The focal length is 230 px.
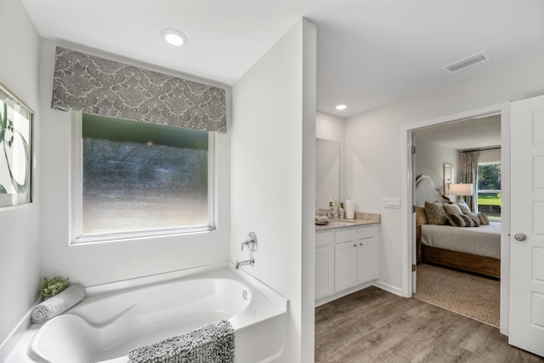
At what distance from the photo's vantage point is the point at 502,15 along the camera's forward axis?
1.51 meters

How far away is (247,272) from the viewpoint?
6.98 feet

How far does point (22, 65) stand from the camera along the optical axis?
1403mm

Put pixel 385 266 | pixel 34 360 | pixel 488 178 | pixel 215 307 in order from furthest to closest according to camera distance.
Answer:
pixel 488 178
pixel 385 266
pixel 215 307
pixel 34 360

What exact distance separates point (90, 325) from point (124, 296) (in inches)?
10.0

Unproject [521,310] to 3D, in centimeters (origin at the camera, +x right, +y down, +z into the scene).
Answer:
(203, 105, 191)

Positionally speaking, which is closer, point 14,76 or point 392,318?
point 14,76

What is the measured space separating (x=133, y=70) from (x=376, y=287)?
12.0 feet

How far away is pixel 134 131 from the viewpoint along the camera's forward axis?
7.05 ft

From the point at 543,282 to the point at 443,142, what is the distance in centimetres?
442

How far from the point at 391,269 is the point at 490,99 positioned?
2113mm

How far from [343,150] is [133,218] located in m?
2.90

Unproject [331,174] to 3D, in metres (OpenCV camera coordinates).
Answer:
(0.88, -0.10, 3.45)

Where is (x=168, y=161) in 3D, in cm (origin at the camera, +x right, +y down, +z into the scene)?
(-101, -19, 229)

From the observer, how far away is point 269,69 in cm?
187

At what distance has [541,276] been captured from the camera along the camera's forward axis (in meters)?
1.83

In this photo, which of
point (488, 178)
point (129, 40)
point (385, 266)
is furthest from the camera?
point (488, 178)

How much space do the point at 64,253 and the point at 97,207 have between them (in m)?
0.40

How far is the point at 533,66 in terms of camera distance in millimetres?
1973

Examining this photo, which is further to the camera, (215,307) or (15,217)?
(215,307)

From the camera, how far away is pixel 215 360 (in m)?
1.29

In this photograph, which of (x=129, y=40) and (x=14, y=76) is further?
(x=129, y=40)

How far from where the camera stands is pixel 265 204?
6.20 ft
